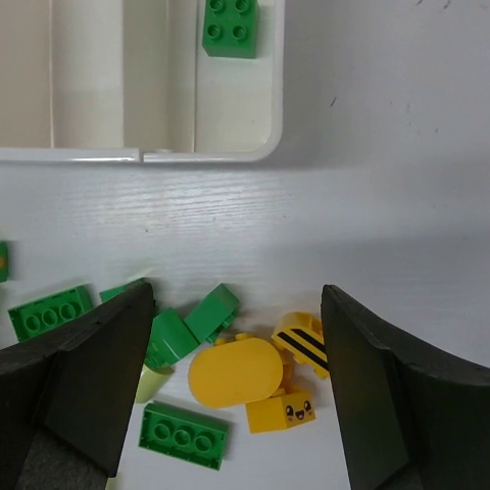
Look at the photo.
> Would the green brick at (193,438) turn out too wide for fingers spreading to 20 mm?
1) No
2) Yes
2)
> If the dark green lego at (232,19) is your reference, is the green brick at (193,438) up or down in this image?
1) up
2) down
2)
